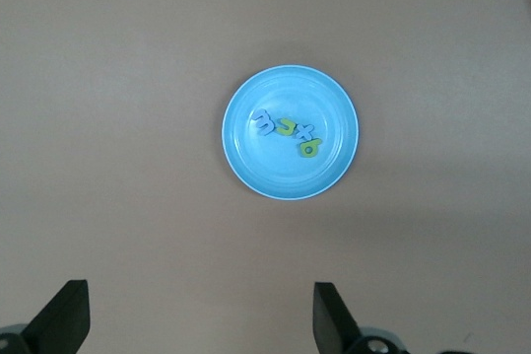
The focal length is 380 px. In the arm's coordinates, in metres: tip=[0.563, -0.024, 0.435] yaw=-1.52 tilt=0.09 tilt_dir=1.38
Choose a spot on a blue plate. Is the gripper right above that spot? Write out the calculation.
Blue plate: at (291, 129)
Spot straight below the gripper: (241, 181)
Offset right in the picture ≈ 0.075 m
Offset up in the picture ≈ 0.076 m
Picture right, in the arm's axes = (cos(yaw), sin(yaw)) = (cos(-1.52), sin(-1.52)) = (0.051, -0.999)
Picture up, in the arm's axes = (-sin(yaw), cos(yaw)) = (0.999, 0.051)
Move = offset right × picture right + offset up × picture up = 0.075 × (0.051, -0.999) + 0.076 × (0.999, 0.051) = (0.080, -0.071) m
Target = tip + move = (0.563, -0.024) + (0.080, -0.071) = (0.643, -0.095) m
Distance to move = √(0.080² + (-0.071)²) = 0.107 m
Lined up (within 0.02 m)? 0.107 ≥ 0.02, so no
